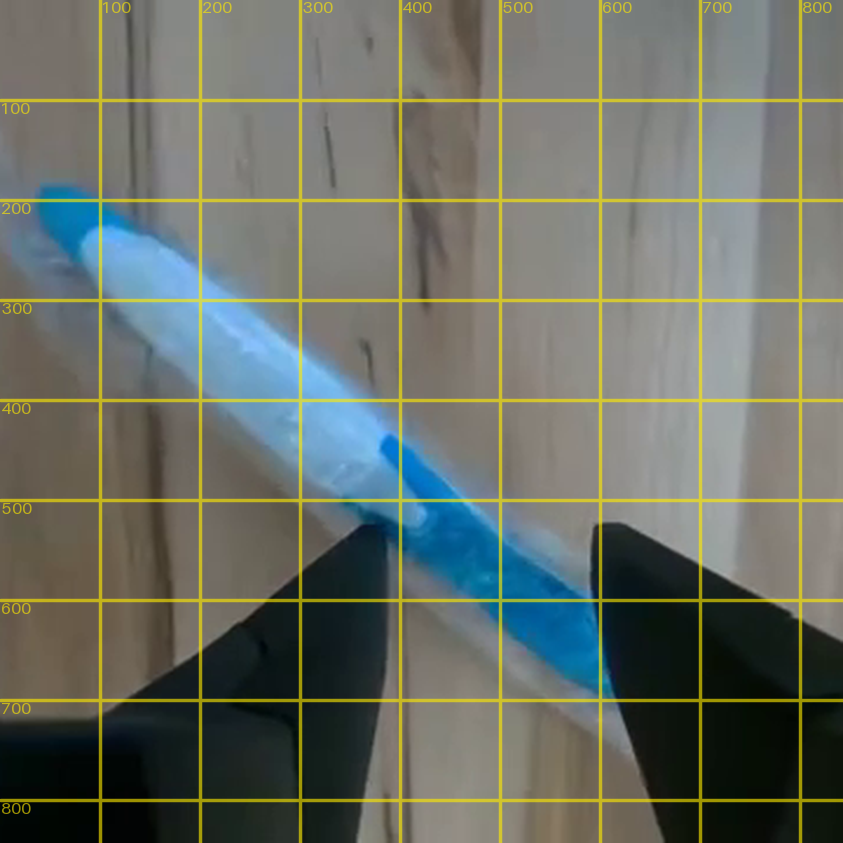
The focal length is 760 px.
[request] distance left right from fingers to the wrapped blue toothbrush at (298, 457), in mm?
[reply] 29 left
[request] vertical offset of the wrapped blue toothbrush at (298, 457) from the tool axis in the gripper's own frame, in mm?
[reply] 13 up
